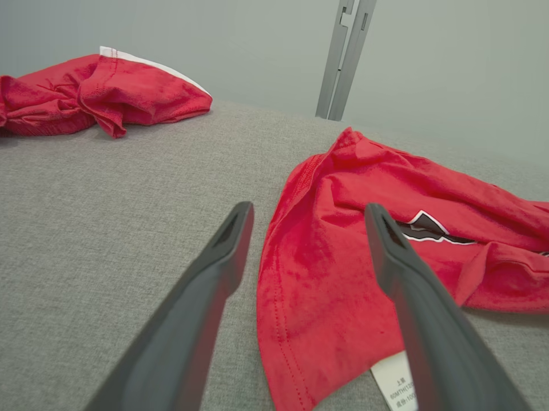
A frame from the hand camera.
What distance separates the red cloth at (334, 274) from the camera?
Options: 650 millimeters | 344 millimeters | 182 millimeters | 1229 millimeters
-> 182 millimeters
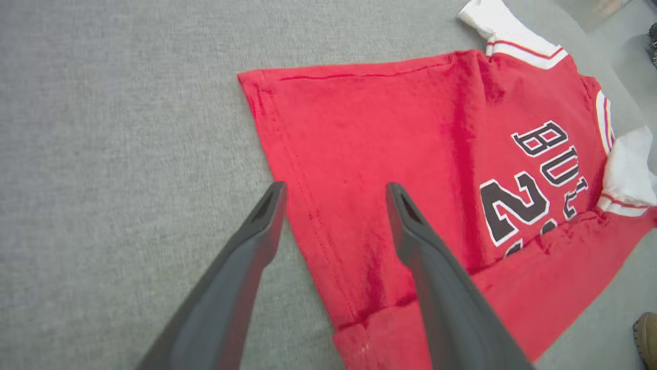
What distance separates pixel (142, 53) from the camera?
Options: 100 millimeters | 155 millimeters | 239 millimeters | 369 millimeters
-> 155 millimeters
